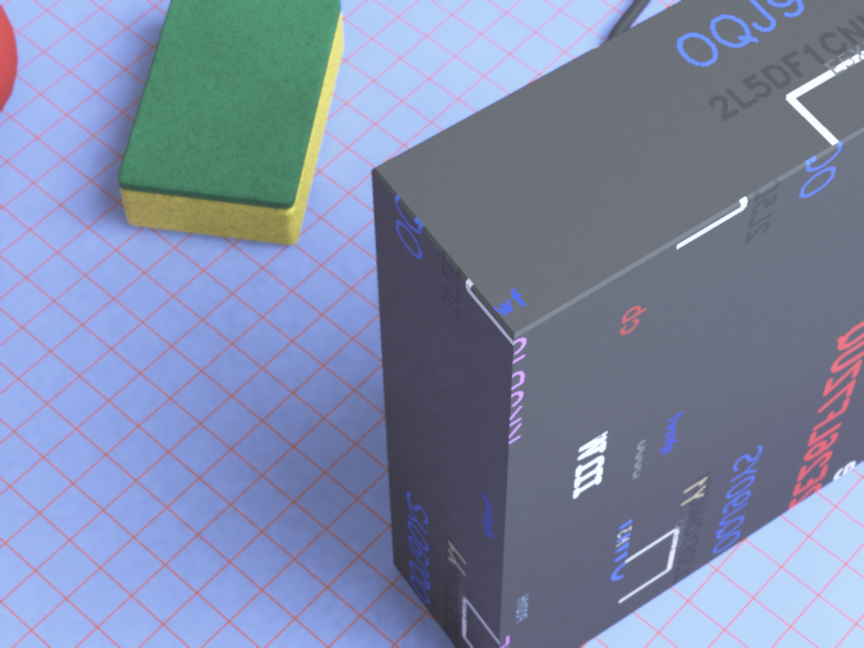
Q1. Could you estimate how far the sponge located at 233,118 is from the camera, in m? Roughly is fine.
A1. I'd say 0.73 m.

Q2. Verify: the point at 672,407 has smaller depth from the camera than the point at 215,19.
A2. Yes

Q3. Give me the depth of the point at 385,345. Report lengths in m. Roughly is fine.
A3. Looks like 0.55 m.

Q4. Say the depth of the point at 569,638. Report lengths in m. Roughly is fine.
A4. The camera is 0.63 m from the point at 569,638.

Q5. How far is the sponge located at 233,118 from the point at 656,59, in m? Roughly is fine.
A5. Approximately 0.26 m.

Q6. Work out how far the point at 208,260 is from the camera's viewpoint. Report lengths in m. Roughly is fine.
A6. It's about 0.73 m away.

Q7. Find the distance between the point at 656,59 and the camera. Report lengths in m. Roughly is fine.
A7. Roughly 0.50 m.

